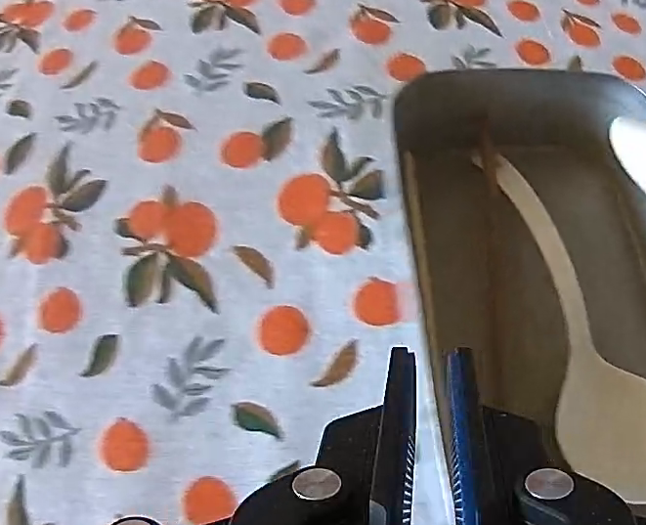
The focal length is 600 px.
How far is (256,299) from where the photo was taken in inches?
9.81

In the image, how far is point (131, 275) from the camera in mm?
256

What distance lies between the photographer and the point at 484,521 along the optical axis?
0.248 ft

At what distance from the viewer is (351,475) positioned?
0.290ft

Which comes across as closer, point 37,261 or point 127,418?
point 127,418

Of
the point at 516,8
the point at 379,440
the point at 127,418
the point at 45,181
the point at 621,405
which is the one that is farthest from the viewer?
the point at 516,8

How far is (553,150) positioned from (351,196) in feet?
0.338

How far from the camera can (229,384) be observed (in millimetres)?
233

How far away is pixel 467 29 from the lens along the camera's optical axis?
322mm

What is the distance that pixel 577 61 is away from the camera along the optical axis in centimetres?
31.2

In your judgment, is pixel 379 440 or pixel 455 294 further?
pixel 455 294

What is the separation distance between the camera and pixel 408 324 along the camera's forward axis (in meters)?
0.242

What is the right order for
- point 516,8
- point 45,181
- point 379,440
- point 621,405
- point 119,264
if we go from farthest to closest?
point 516,8 > point 45,181 > point 119,264 > point 621,405 > point 379,440

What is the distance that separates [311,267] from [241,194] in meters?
0.049

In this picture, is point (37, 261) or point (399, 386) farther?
point (37, 261)

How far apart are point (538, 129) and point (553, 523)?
0.230 meters

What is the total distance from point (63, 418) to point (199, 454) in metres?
0.061

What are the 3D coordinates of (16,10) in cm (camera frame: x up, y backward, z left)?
(16.1, -34.4, 21.5)

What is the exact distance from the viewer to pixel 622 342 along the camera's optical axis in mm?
234

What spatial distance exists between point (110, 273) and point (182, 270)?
34 millimetres

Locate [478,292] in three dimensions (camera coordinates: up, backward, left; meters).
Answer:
(-0.013, -0.246, -0.065)

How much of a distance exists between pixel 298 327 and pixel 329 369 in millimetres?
22

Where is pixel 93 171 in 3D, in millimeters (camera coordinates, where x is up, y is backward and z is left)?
(42, -281, 115)
